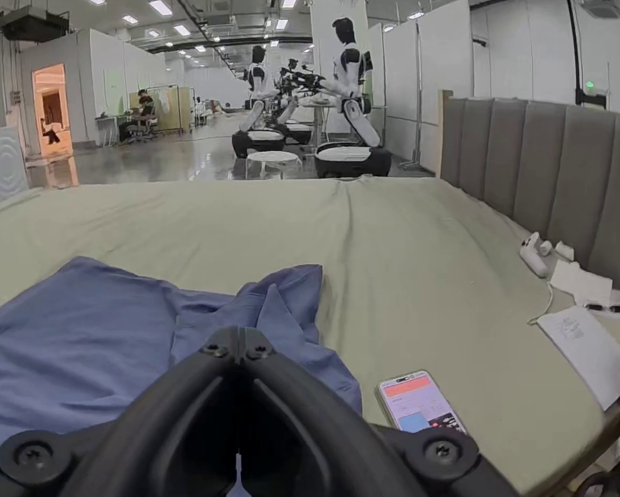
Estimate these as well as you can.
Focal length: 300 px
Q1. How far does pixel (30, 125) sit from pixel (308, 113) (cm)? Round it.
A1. 722 cm

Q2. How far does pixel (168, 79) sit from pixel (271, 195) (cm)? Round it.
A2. 807 cm

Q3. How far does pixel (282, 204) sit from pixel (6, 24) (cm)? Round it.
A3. 753 cm

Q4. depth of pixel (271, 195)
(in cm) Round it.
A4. 96 cm

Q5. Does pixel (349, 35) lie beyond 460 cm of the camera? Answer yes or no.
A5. No

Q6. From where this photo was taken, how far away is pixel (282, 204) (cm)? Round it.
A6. 88 cm

